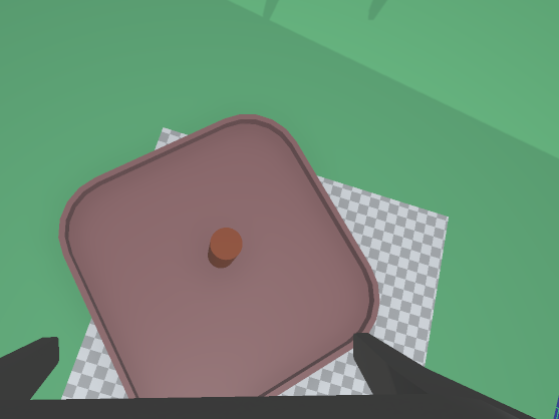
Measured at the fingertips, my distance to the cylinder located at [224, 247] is 0.21 m.
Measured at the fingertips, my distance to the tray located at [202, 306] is 0.28 m.
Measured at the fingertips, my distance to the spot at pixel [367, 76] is 0.45 m.
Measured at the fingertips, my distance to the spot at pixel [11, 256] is 0.35 m.
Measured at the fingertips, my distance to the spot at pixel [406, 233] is 0.37 m.
